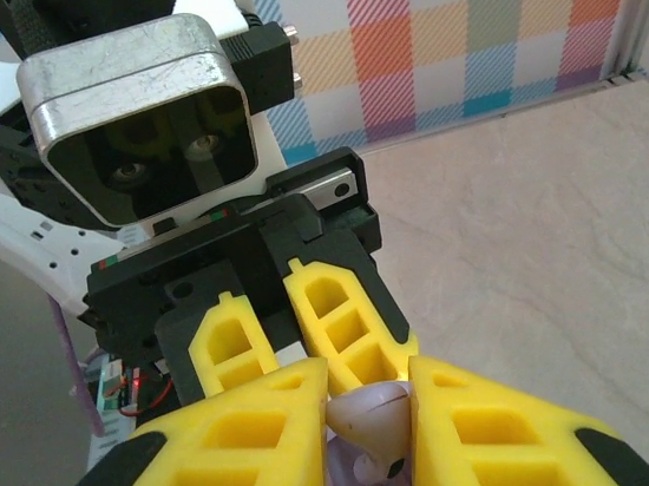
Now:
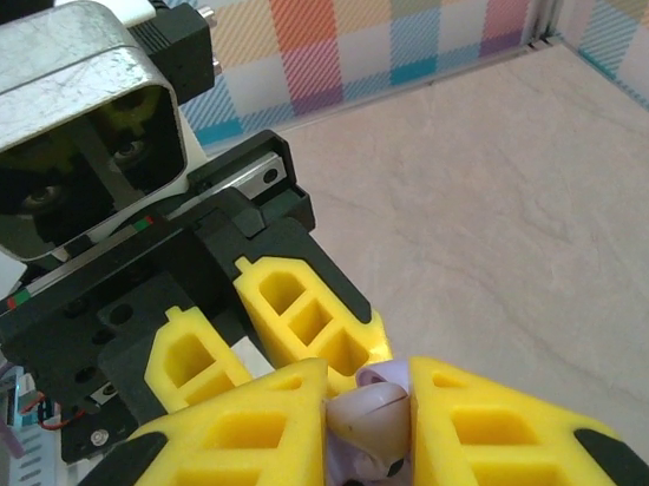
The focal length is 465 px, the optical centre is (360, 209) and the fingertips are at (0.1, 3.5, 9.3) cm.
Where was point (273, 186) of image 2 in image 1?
[343, 201]
